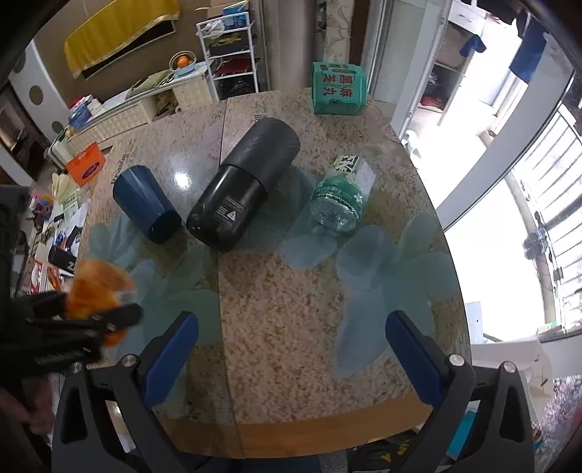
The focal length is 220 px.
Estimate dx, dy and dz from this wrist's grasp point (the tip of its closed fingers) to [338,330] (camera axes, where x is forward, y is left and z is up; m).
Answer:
(0.115, -0.052, -0.059)

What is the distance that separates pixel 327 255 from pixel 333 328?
0.09m

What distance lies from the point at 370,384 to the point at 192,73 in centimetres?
187.7

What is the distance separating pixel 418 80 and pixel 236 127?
810 millimetres

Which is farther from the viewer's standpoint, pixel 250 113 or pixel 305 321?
pixel 250 113

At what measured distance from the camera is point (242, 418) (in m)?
0.20

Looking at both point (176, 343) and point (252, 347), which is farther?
point (252, 347)

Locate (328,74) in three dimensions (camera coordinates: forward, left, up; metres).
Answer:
(0.291, -0.059, 0.293)

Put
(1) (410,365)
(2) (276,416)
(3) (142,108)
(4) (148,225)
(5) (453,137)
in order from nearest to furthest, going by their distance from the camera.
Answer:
(1) (410,365)
(2) (276,416)
(4) (148,225)
(3) (142,108)
(5) (453,137)

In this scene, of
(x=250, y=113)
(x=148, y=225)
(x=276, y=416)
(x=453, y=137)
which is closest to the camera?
(x=276, y=416)

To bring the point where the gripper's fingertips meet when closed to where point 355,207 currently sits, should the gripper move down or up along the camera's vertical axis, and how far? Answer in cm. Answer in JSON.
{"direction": "up", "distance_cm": 8.1}

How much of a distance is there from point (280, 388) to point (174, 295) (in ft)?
0.59

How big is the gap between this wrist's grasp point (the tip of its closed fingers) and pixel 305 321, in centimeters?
13.0

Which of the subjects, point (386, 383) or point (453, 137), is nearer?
point (386, 383)

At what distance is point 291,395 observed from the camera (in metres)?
0.22

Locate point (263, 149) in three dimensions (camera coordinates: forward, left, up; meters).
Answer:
(0.252, 0.036, 0.120)

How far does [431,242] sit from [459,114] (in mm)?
1979

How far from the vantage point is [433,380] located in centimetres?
6.3

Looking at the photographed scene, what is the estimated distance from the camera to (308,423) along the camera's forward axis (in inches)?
7.99

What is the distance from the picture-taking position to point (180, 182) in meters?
0.33

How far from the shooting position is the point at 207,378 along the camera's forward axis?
0.735ft

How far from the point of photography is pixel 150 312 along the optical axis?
9.98 inches

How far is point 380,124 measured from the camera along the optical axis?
372 millimetres

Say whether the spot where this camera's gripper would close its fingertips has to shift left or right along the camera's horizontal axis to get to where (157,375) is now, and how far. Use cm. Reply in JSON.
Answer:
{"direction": "left", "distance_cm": 5.5}

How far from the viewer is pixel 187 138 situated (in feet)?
1.22

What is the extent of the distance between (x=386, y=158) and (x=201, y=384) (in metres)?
0.44

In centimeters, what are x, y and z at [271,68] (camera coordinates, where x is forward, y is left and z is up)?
(120.7, 15.6, 127.2)
